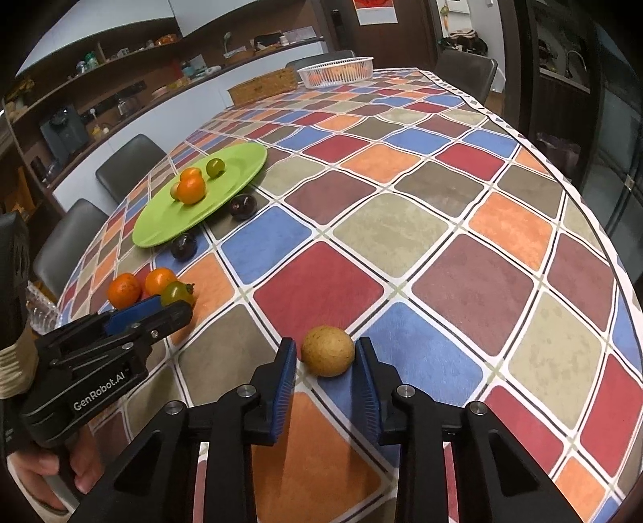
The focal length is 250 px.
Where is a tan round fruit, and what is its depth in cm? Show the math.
Location: (328, 351)
Edges: (300, 351), (355, 351)
Size in pixels = 355 - 300 = 55 px
True size ~ 2.6 cm
Depth = focal length * true size / size in pixels = 250 * 2.6 / 55 = 11.8 cm
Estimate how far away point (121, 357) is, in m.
0.08
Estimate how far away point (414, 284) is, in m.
0.14
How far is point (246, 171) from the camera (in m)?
0.27
